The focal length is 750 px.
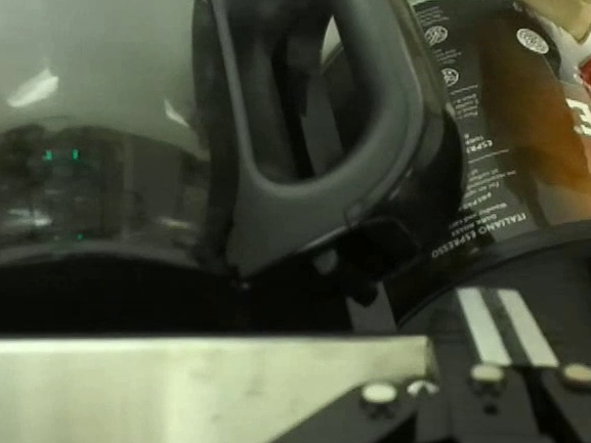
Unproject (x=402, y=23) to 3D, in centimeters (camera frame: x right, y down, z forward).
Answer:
(3.0, -5.6, 21.4)

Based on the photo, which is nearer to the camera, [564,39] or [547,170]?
[547,170]

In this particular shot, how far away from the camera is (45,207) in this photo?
0.200 metres

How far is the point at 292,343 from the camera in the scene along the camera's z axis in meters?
0.154

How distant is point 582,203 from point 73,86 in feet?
0.630

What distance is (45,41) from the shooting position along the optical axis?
228 mm

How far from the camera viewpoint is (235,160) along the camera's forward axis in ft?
0.753

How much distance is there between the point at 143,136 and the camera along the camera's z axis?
22.0 centimetres

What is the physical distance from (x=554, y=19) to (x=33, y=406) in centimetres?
30.2

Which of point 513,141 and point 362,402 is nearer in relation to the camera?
point 362,402

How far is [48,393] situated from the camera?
0.138 meters

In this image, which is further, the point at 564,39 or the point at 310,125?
the point at 564,39

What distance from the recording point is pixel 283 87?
0.900ft

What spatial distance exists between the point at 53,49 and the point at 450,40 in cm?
18.8

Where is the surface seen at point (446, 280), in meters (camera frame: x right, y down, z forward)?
(0.059, 0.023, 0.291)

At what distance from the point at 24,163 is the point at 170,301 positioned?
2.09 inches

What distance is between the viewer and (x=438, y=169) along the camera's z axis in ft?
0.621

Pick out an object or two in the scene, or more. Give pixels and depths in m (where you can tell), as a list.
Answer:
- steel band (52, 415)
- carafe (33, 98): 0.218 m
- dark canister (515, 141): 0.309 m
